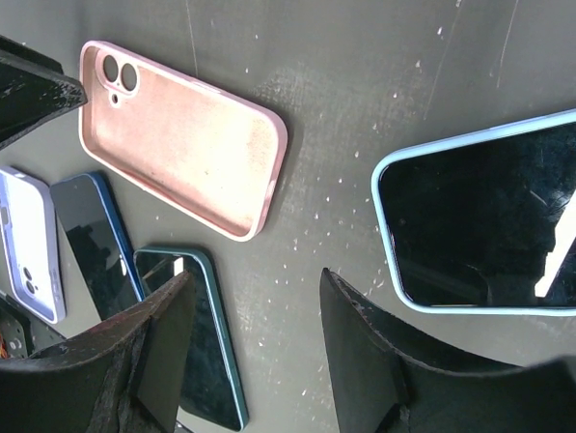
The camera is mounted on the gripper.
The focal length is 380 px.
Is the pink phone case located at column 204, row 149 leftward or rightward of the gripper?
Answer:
left
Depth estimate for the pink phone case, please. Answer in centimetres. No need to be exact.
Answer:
22
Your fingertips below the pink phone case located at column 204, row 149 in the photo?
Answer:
yes
